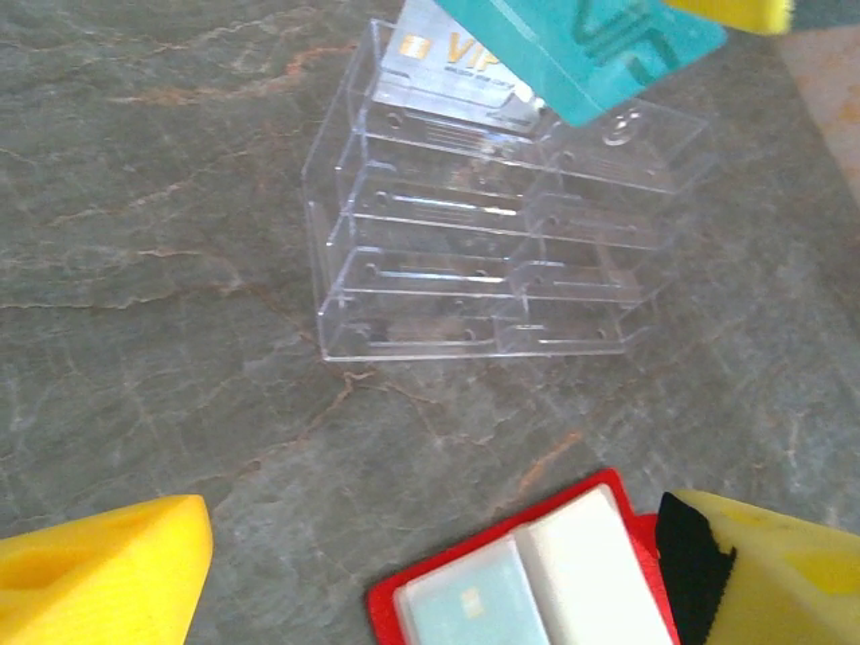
Input: If the photo were rotated 180 degrees, which side of the white card at column 450, row 61 would the teal card at column 591, row 40 be on, right or left?
A: right
B: left
Output: B
Input: After turning the image a quarter turn counterclockwise, would the white card at column 450, row 61 sit below or above the teal card at column 591, row 40?
A: above
B: below
Output: B
Input: To drag a selection box from the center of the teal card at column 591, row 40 to the center of the red wallet at column 387, row 602 in top-origin pixel coordinates, would the y displacement be negative or positive?
A: negative
B: positive
Output: B
